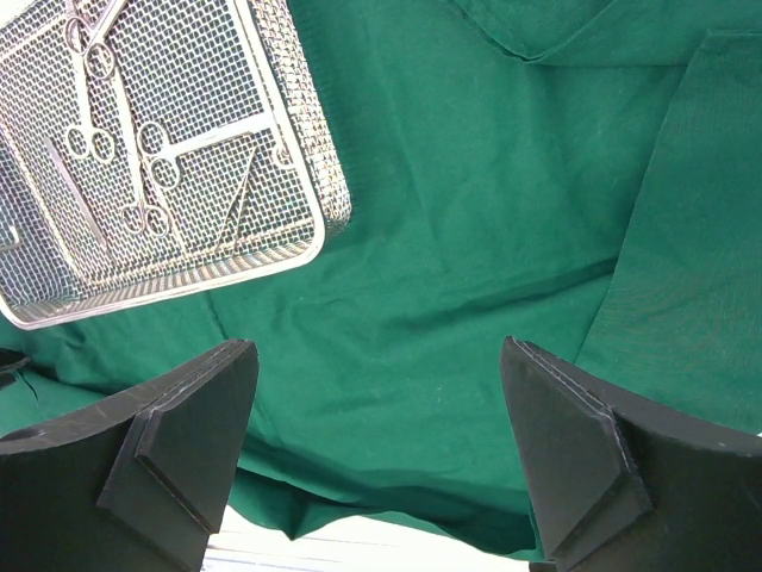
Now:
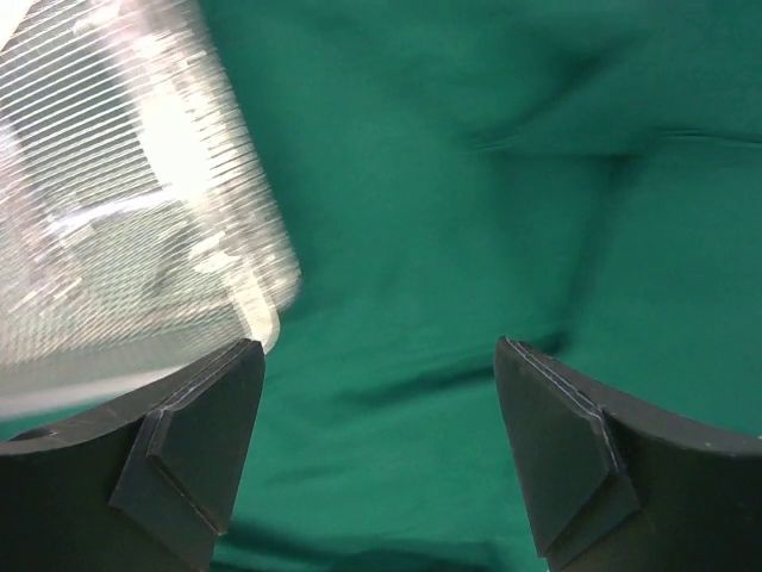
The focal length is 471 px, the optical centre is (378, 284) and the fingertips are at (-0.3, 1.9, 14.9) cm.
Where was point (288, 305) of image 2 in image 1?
[346, 231]
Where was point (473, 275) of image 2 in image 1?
[519, 199]
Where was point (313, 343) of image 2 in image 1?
[367, 270]
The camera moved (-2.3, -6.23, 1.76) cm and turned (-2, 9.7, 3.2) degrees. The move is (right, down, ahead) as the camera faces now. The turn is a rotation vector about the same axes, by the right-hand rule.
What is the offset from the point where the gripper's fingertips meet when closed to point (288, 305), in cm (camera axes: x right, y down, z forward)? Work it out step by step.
Match in image 1: (346, 231)
Lens distortion: small
Without the rotation = (346, 231) rotated by (2, -9.7, -3.2) degrees = (260, 217)
Shift in y = 217 - 305 = -88 px
Pixels from centre = 217 - 284 = -67 px
Depth = (focal length * move down - pixels from centre * move ahead) / shift = (471 * (-6.23) - (-67) * 1.76) / (-88) = (-2934.33 - (-117.92)) / (-88) = -2816.41 / (-88) = 32.0 cm
Right of the camera = (x - centre x) * depth / focal length = (288 - 378) * 32.0 / 471 = -6.1 cm
Down from the camera = (y - centre y) * depth / focal length = (305 - 284) * 32.0 / 471 = 1.4 cm
Offset = (right, down, depth) - fingertips = (-6.1, 1.4, 32.0) - (-0.3, 1.9, 14.9) = (-5.8, -0.5, 17.1) cm
Would the fingertips close on that exact spot? no
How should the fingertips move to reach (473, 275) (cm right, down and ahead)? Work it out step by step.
Match in image 1: (519, 199)
Lens distortion: small
Without the rotation = (519, 199) rotated by (2, -9.7, -3.2) degrees = (431, 180)
Shift in y = 180 - 275 = -95 px
Pixels from centre = 180 - 284 = -104 px
Depth = (focal length * move down - pixels from centre * move ahead) / shift = (471 * (-6.23) - (-104) * 1.76) / (-95) = (-2934.33 - (-183.04)) / (-95) = -2751.29 / (-95) = 29.0 cm
Right of the camera = (x - centre x) * depth / focal length = (473 - 378) * 29.0 / 471 = 5.8 cm
Down from the camera = (y - centre y) * depth / focal length = (275 - 284) * 29.0 / 471 = -0.6 cm
Offset = (right, down, depth) - fingertips = (5.8, -0.6, 29.0) - (-0.3, 1.9, 14.9) = (6.1, -2.5, 14.1) cm
Would the fingertips close on that exact spot? no
